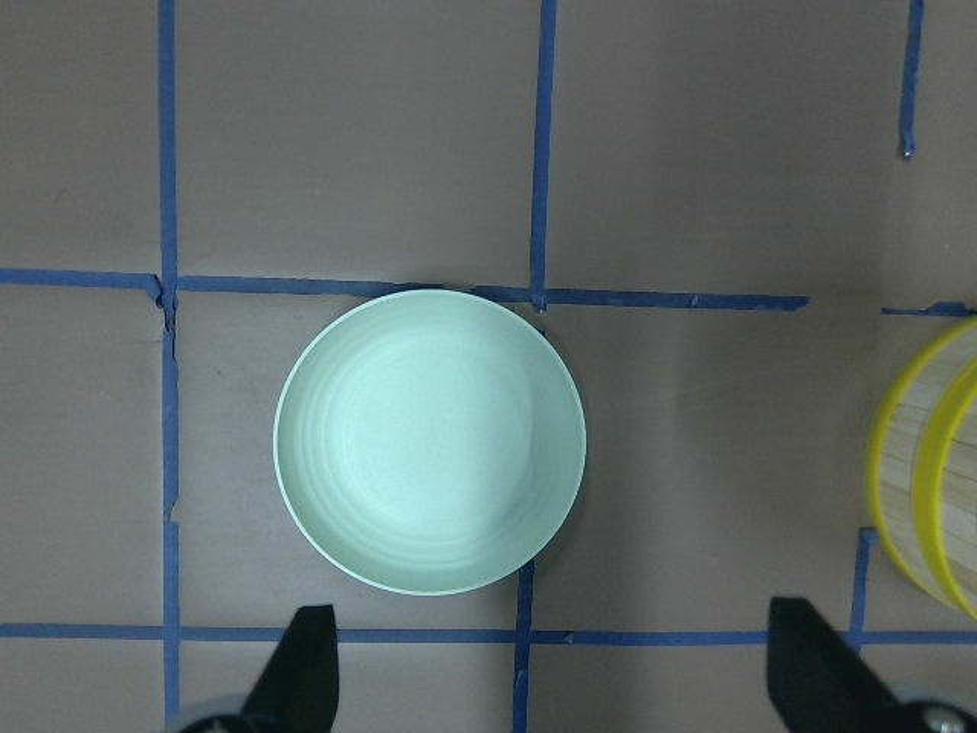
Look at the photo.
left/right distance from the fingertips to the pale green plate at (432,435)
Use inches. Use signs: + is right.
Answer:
-2.2
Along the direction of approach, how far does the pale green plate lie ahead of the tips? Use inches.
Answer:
12.6
